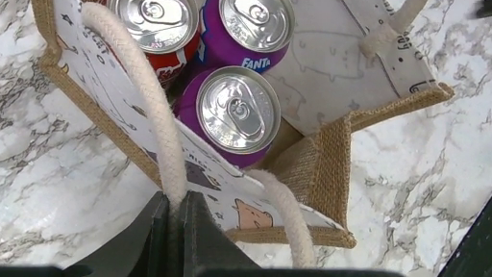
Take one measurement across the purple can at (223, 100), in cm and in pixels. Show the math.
True size ≈ 6.0 cm
Endpoints: (196, 77), (271, 141)
Size in pixels = √((271 - 196)² + (141 - 77)²) = 99 px
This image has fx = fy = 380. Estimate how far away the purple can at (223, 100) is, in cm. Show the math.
Distance = focal length × true size / size in pixels = 380 × 6.0 / 99 = 23.0 cm
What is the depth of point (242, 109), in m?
0.224
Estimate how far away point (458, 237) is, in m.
0.406
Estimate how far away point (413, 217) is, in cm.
39.1
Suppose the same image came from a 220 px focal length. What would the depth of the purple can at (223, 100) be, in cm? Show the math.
Distance = focal length × true size / size in pixels = 220 × 6.0 / 99 = 13.3 cm
